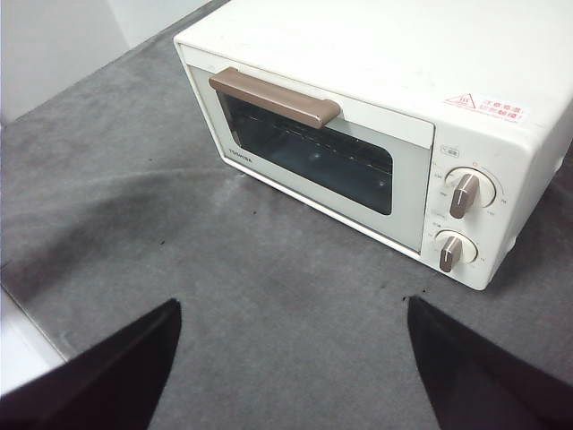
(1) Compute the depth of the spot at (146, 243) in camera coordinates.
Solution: 516 mm
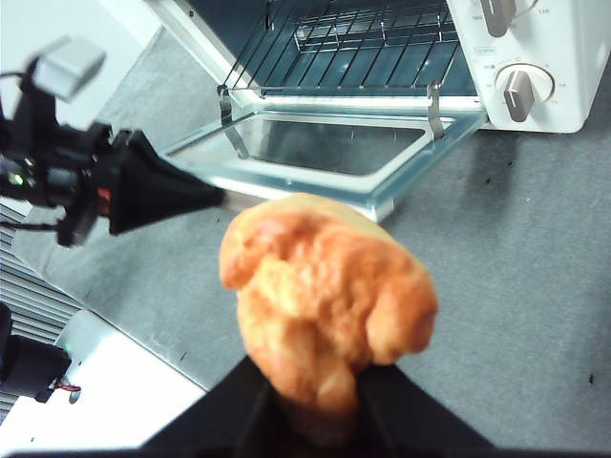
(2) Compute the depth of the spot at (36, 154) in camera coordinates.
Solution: 329 mm
